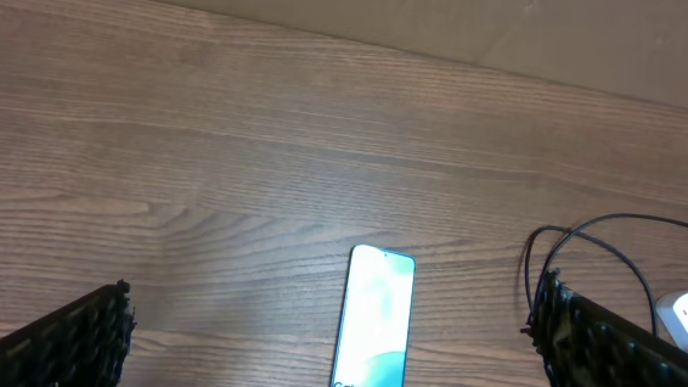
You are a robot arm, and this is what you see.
For the gripper to line up with the phone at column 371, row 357, what vertical move in the gripper's own frame is needed?
A. up 28 cm B. down 28 cm
B
how far forward along the approach axis is the phone relative to the finger tips
A. 11 cm B. 21 cm C. 5 cm
B
State whether the phone appears left or right of the gripper.
A. right B. left
A
